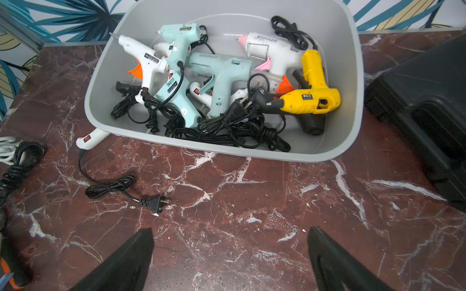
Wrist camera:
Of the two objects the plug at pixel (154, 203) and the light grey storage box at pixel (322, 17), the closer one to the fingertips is the plug.
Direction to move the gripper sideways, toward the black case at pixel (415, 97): right.
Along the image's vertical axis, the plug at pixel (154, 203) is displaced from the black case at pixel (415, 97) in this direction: down.
